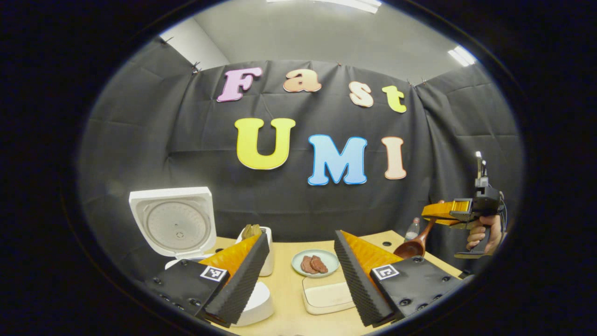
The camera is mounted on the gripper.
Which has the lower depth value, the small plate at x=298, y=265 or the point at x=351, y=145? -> Looks like the small plate at x=298, y=265.
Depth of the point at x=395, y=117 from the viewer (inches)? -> It's about 33.9 inches away.
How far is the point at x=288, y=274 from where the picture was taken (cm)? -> Around 49.7 centimeters.
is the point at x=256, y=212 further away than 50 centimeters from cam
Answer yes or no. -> yes
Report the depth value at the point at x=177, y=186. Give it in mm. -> Depth: 751 millimeters.
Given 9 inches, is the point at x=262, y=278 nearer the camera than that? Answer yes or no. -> no
